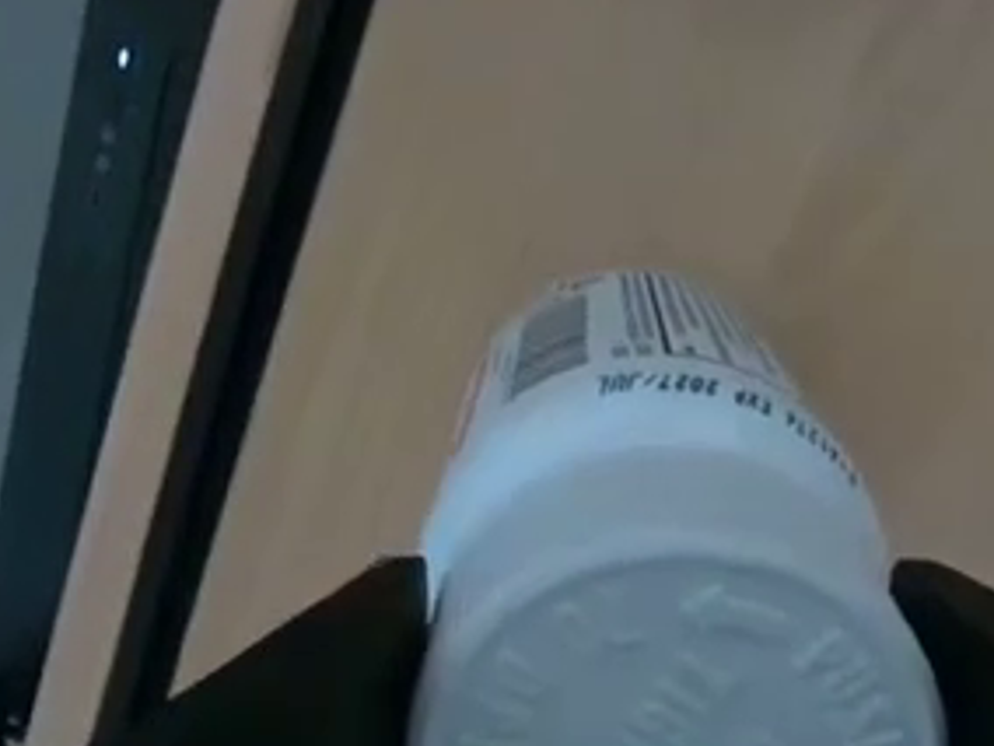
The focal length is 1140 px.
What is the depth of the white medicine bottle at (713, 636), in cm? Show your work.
True span ≈ 3.8 cm
Opposite edges: (429, 618), (922, 650)
Apparent span = sqrt((922 - 429)^2 + (650 - 618)^2) = 494 px
Distance = focal length * true span / apparent span = 1140 * 3.8 / 494 = 8.8 cm
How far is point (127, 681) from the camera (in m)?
0.22
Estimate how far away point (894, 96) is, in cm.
16.5
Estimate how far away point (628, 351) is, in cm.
11.7
